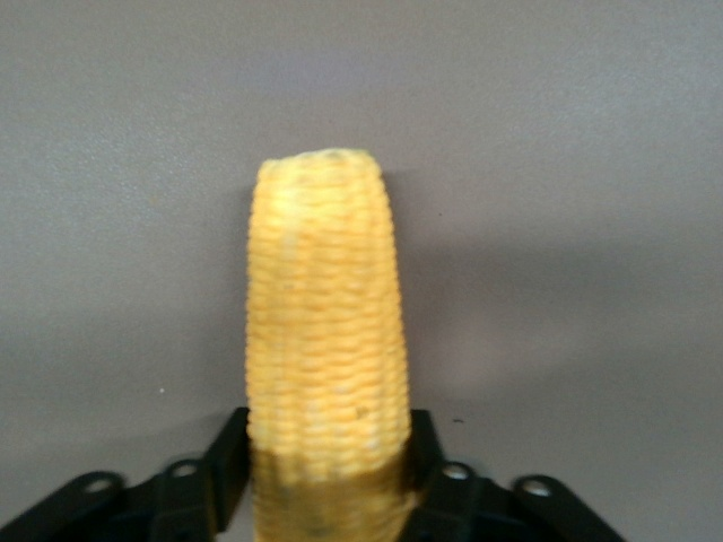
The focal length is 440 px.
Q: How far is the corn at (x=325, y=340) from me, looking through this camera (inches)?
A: Approximately 5 in
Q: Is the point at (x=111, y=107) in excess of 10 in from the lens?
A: No
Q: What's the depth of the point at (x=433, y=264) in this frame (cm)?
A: Approximately 16 cm
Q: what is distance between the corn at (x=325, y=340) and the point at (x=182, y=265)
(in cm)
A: Approximately 7 cm
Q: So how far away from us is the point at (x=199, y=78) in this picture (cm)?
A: Approximately 15 cm
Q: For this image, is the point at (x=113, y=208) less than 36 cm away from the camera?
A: Yes
